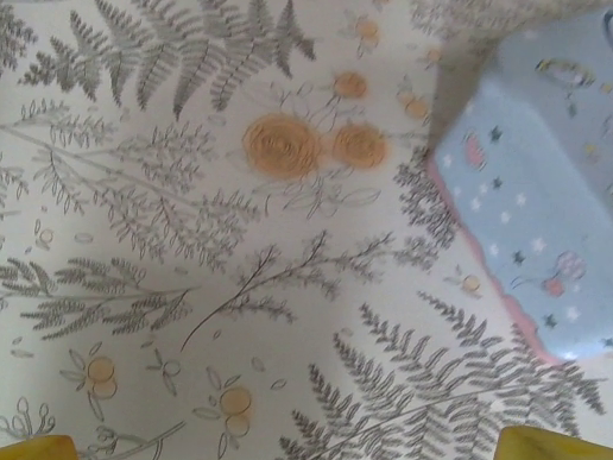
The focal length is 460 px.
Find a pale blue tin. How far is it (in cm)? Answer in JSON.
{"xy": [558, 202], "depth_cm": 16.9}
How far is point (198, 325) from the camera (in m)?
0.204
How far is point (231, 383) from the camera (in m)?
0.197
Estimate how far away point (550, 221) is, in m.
0.177
